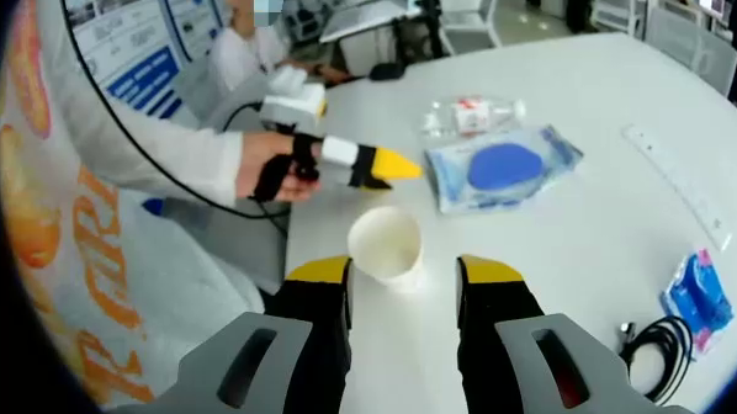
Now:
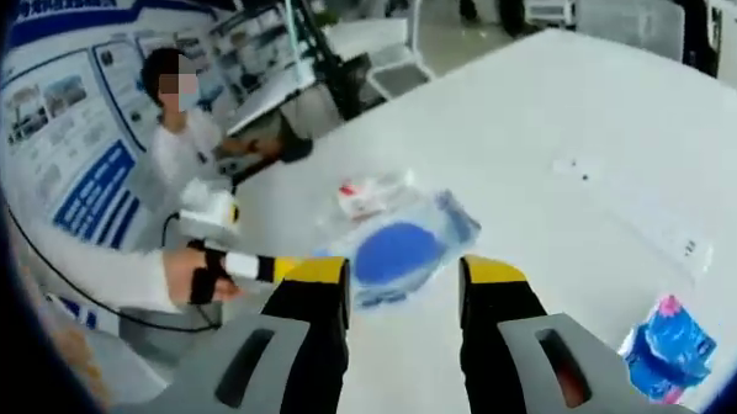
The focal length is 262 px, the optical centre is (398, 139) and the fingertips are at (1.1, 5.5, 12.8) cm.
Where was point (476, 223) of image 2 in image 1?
[580, 151]
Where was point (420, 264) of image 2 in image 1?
[528, 179]
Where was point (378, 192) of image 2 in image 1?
[492, 113]
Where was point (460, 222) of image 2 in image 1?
[564, 150]
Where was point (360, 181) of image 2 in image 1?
[477, 100]
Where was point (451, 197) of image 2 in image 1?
[554, 131]
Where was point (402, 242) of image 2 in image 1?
[511, 159]
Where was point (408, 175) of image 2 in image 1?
[519, 105]
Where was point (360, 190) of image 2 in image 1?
[477, 106]
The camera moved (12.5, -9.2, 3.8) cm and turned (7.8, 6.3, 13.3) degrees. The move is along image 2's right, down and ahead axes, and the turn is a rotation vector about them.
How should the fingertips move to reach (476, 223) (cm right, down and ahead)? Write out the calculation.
In image 1: (580, 151)
Lens distortion: too large to triangulate
Depth by eye ≈ 27.8 cm
Right of the camera ≈ 8.9 cm
Down from the camera ≈ 9.6 cm
Offset = (right, down, depth) - fingertips = (8.9, 9.6, 27.8) - (1.1, 5.5, 12.8) = (7.8, 4.1, 15.0) cm
Between the fingers? no
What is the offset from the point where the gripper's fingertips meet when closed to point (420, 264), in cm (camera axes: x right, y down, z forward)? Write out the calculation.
In image 1: (528, 179)
Lens distortion: too large to triangulate
Depth by eye ≈ 28.3 cm
Right of the camera ≈ 2.6 cm
Down from the camera ≈ 14.8 cm
Offset = (right, down, depth) - fingertips = (2.6, 14.8, 28.3) - (1.1, 5.5, 12.8) = (1.5, 9.3, 15.5) cm
Between the fingers? no
